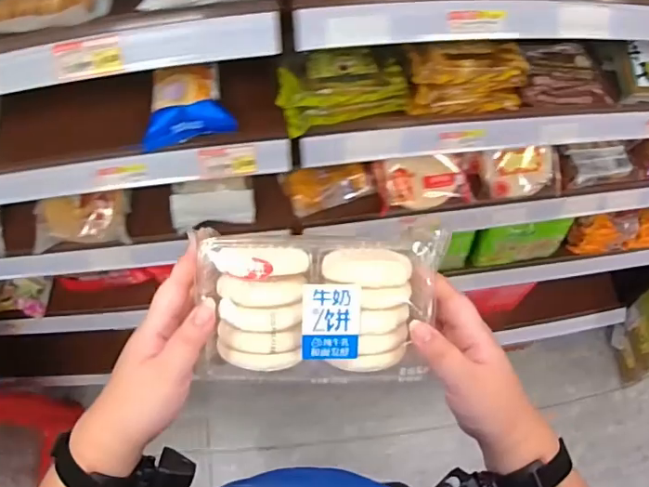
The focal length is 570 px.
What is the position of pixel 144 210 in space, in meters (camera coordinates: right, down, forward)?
(-0.271, -0.049, 0.831)

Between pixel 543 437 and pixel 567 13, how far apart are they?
0.429 metres

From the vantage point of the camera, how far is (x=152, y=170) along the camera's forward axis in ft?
2.165

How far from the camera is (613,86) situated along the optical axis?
2.340 feet

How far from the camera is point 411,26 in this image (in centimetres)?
53.4

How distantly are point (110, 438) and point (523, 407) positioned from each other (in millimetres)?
300

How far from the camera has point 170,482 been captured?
394 millimetres

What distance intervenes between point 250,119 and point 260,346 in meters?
0.354

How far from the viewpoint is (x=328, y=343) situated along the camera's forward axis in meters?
0.400

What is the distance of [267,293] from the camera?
0.392m

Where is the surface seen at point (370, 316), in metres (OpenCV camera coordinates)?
(0.033, 0.051, 0.399)

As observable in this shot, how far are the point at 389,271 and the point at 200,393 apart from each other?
118.0 centimetres

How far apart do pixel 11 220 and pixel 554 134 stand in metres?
0.858

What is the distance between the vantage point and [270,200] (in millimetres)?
882

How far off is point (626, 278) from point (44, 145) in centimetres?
132.7

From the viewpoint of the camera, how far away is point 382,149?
0.708 m

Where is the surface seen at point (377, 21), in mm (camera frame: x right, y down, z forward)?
(55, -215, 527)

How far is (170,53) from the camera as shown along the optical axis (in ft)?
1.652
